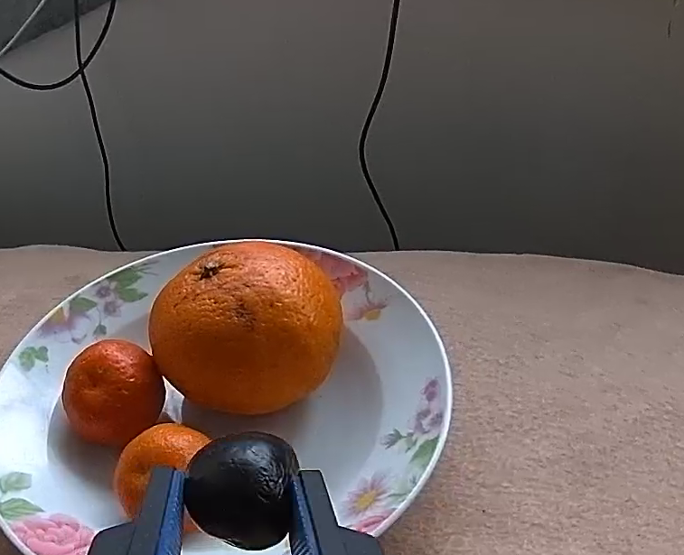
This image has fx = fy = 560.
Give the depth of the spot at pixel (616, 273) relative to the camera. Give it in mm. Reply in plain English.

The camera's distance to the spot at pixel (616, 273) comes out to 292 millimetres.

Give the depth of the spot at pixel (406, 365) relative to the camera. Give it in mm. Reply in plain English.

The camera's distance to the spot at pixel (406, 365) comes out to 207 millimetres.

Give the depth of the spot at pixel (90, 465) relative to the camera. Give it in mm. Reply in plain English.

The camera's distance to the spot at pixel (90, 465) comes out to 189 millimetres.

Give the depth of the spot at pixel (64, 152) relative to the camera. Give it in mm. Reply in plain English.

The camera's distance to the spot at pixel (64, 152) comes out to 442 millimetres.

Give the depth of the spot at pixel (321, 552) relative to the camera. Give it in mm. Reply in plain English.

The camera's distance to the spot at pixel (321, 552) comes out to 87 millimetres.

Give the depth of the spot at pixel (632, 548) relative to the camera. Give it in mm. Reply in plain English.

The camera's distance to the spot at pixel (632, 548) comes out to 164 millimetres.

